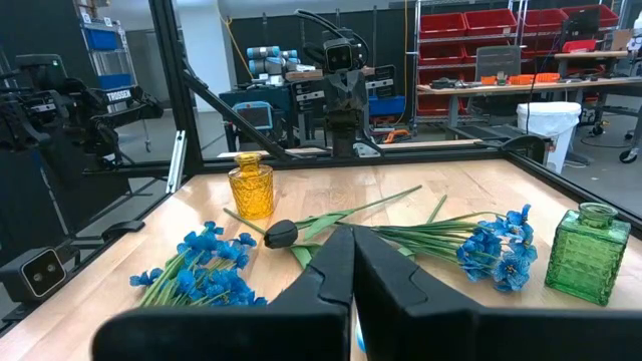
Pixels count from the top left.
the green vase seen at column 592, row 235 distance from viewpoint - 30.0 cm
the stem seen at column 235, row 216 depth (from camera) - 54.8 cm
